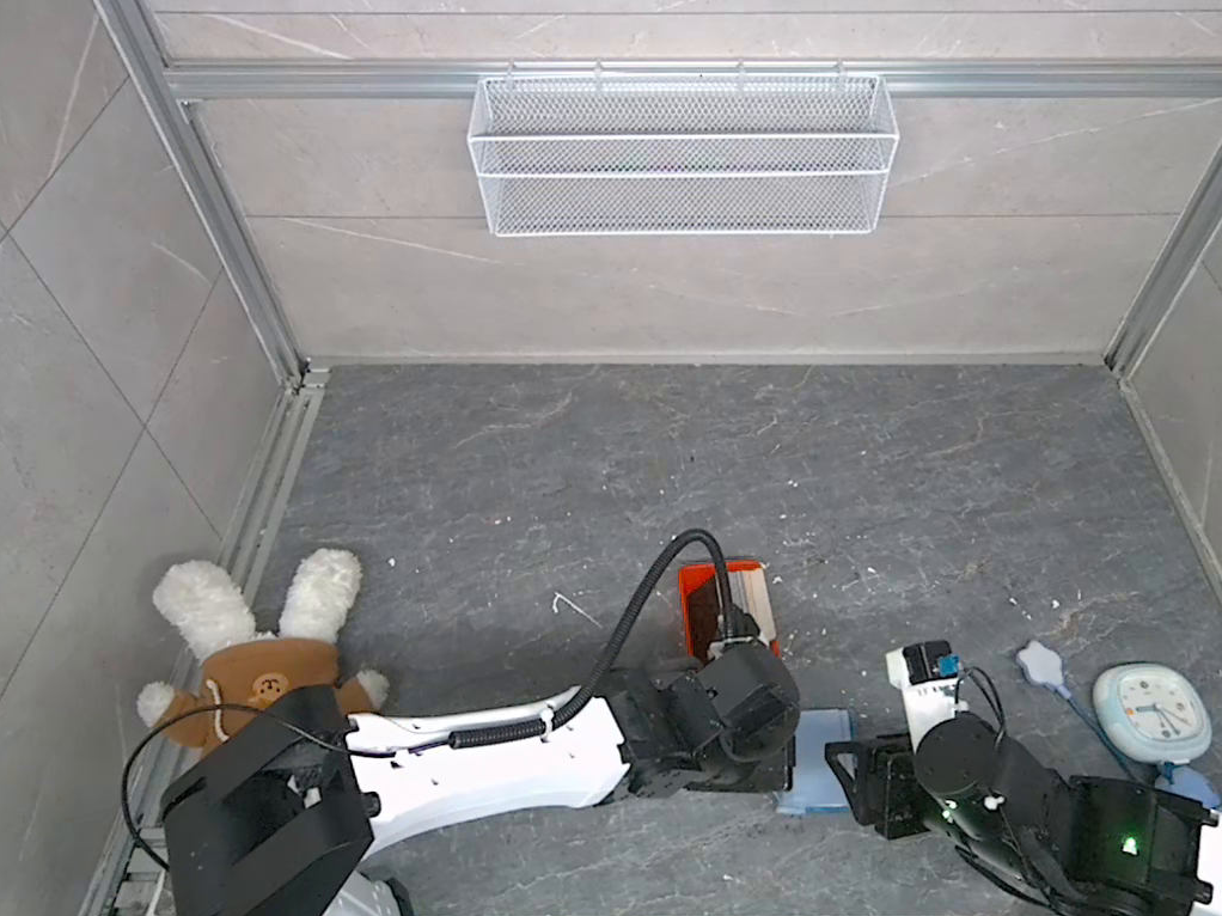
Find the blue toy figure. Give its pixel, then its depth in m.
(1040, 665), 0.931 m
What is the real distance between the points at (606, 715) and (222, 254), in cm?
83.1
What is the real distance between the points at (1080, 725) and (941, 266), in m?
0.58
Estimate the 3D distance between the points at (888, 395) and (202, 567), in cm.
86.1
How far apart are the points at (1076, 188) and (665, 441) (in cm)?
59.4
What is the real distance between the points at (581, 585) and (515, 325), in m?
0.41
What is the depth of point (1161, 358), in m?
1.23
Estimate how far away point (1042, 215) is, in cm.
108.4
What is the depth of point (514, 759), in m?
0.51
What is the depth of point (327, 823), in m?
0.42
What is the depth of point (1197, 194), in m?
1.06
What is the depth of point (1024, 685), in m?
0.92
